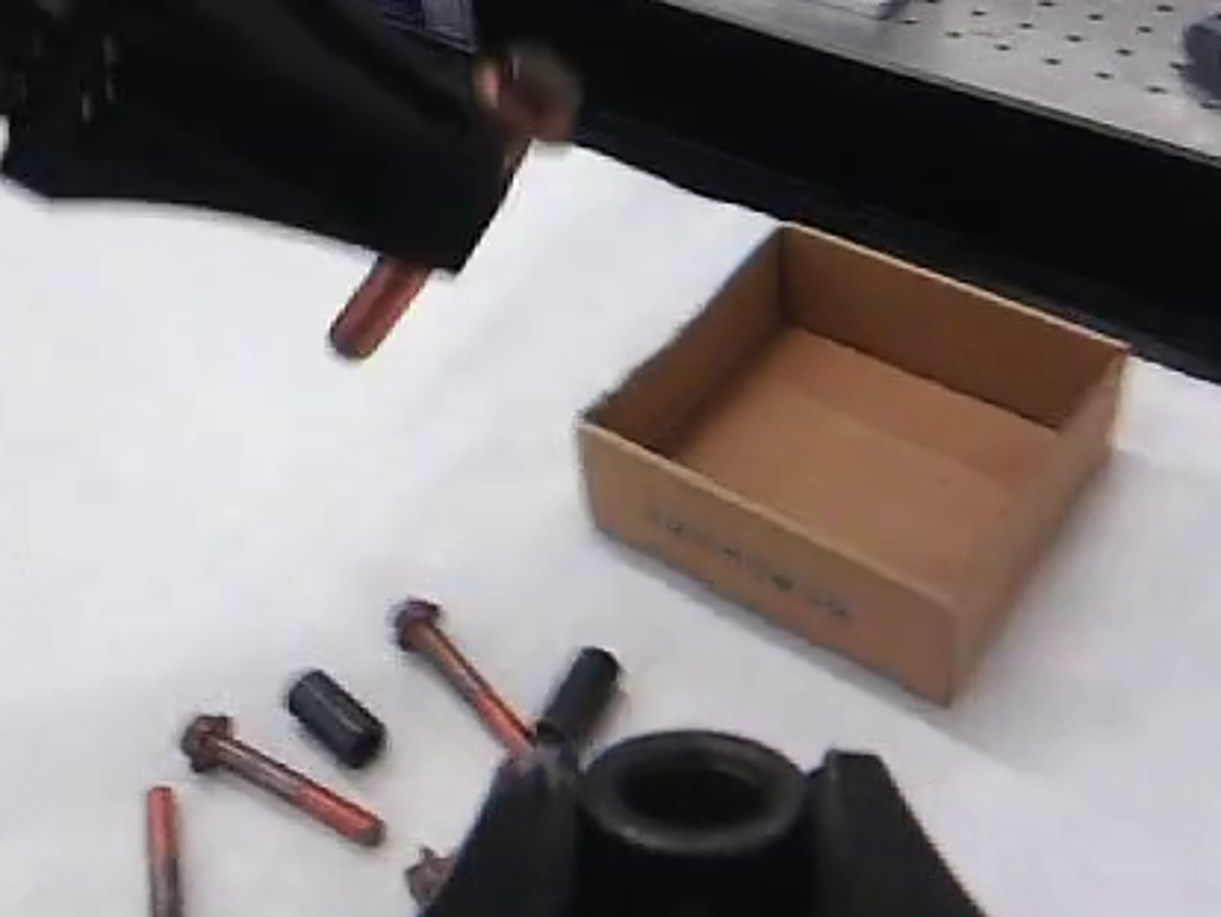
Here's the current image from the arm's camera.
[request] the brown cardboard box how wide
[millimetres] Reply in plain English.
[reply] The brown cardboard box is roughly 144 millimeters across.
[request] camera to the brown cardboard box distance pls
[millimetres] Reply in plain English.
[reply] From the viewpoint of this photo, the brown cardboard box is 511 millimeters away.
